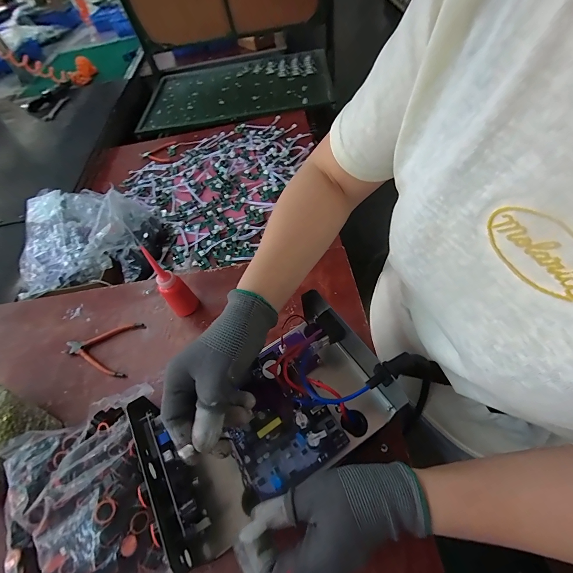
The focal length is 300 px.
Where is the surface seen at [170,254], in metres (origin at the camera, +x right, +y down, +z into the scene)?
(-0.306, -0.085, 0.786)

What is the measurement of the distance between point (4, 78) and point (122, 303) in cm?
193.7

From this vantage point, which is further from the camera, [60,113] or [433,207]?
[60,113]

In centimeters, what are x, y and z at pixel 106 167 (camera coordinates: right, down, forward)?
(-65.6, -43.4, 109.0)

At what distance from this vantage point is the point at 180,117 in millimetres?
1281

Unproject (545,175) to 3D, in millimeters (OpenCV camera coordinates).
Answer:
(137, -59, 158)

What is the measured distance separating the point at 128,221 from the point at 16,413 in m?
0.522

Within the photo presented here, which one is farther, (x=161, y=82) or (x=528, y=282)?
(x=161, y=82)

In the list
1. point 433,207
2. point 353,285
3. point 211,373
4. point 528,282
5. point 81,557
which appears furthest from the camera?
point 353,285

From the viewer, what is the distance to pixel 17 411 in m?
0.456

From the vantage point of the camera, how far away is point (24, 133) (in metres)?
1.240

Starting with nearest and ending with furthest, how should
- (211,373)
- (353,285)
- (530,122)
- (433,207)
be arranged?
(530,122) < (433,207) < (211,373) < (353,285)

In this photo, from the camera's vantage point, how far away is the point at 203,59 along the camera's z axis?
5.070 feet

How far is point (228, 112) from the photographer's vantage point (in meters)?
1.242

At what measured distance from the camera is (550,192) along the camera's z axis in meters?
0.159

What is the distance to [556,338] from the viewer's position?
0.169 metres

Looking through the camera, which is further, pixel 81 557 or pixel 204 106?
pixel 204 106

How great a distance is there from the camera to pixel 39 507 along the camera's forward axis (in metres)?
0.373

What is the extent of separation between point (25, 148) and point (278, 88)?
105.3 centimetres

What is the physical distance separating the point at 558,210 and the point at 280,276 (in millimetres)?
207

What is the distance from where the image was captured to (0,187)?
107.1cm

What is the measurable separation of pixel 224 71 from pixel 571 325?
1788mm

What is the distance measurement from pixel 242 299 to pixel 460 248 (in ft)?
0.575
